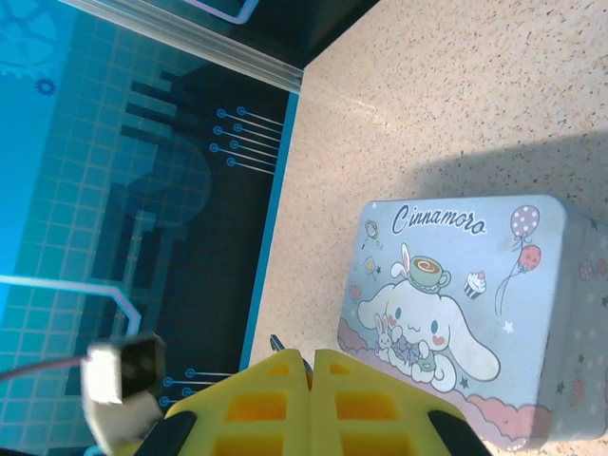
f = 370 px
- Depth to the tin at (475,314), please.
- It's 207mm away.
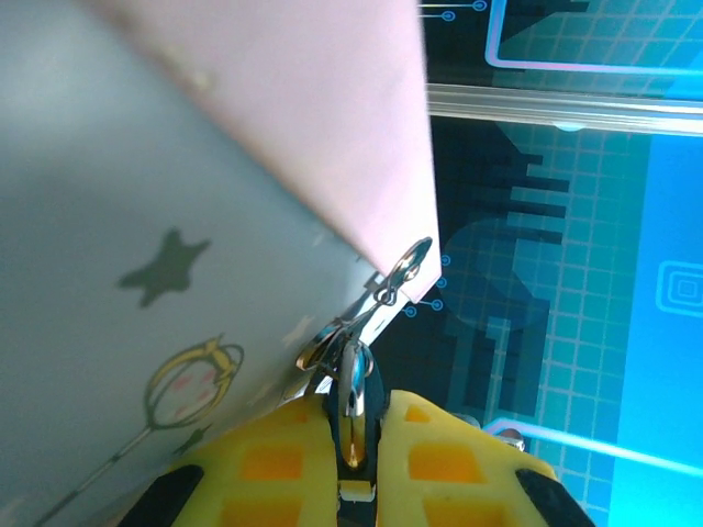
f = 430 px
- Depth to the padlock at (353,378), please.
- It's 74mm away.
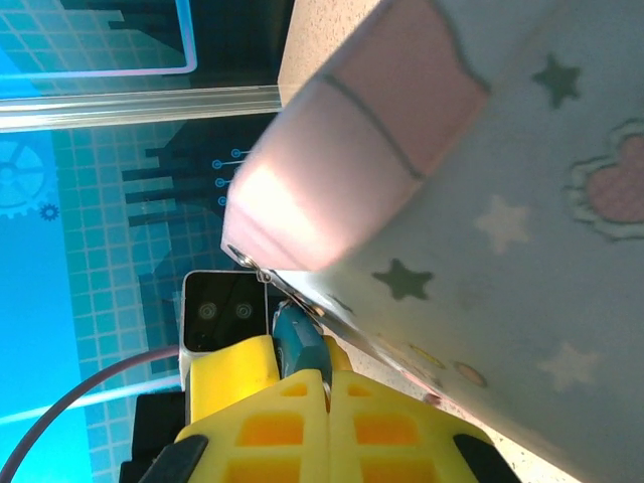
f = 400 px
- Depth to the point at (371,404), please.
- It's 74mm away.
